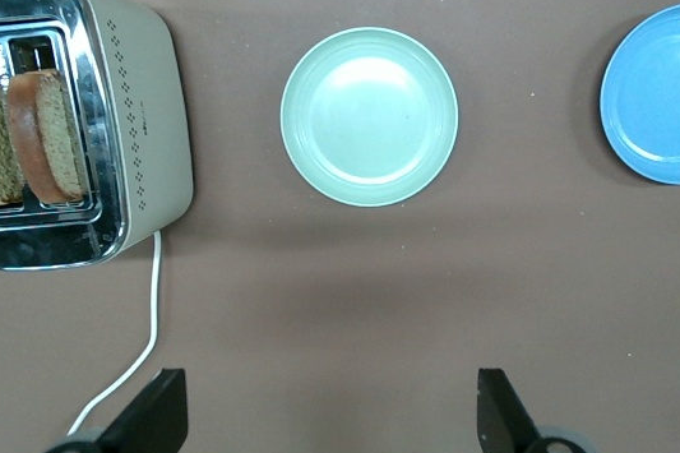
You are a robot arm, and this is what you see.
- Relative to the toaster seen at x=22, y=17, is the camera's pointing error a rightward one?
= yes
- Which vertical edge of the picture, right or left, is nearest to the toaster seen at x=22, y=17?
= left
